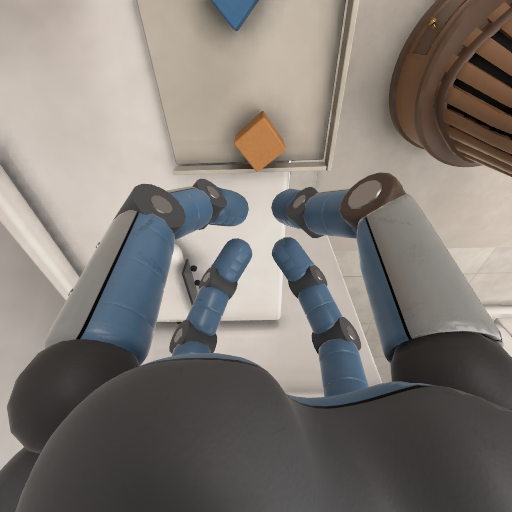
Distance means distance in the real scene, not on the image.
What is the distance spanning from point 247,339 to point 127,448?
2.549 feet

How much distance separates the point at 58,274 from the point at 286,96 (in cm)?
60.7

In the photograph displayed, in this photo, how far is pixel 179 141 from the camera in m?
0.427

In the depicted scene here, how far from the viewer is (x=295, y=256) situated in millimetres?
168

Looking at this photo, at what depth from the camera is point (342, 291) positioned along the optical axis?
89.9 centimetres

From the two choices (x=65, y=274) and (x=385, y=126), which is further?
(x=385, y=126)

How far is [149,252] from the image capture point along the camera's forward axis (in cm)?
7.5

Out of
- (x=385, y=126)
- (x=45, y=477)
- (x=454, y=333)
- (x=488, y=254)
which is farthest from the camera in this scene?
(x=488, y=254)

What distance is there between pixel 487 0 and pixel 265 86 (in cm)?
85.3

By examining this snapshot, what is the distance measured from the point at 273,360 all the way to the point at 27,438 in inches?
28.56

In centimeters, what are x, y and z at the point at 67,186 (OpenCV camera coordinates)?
(-37.6, -13.9, 49.2)

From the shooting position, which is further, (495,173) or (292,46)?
(495,173)

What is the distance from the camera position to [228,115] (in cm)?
40.1

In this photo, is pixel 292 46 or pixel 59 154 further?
pixel 59 154

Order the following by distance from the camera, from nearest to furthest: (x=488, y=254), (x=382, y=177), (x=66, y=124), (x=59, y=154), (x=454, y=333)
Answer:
1. (x=454, y=333)
2. (x=382, y=177)
3. (x=66, y=124)
4. (x=59, y=154)
5. (x=488, y=254)

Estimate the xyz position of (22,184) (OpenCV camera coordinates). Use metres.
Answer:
(-0.463, -0.142, 0.490)

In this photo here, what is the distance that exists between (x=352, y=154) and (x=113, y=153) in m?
1.131

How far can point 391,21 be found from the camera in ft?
3.033

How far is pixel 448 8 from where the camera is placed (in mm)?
804

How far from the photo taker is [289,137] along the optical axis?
422mm

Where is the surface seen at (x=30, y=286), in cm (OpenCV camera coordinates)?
(-125.9, 17.0, 137.9)

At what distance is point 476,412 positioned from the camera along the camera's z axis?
0.038 m

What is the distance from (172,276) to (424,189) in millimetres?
1432
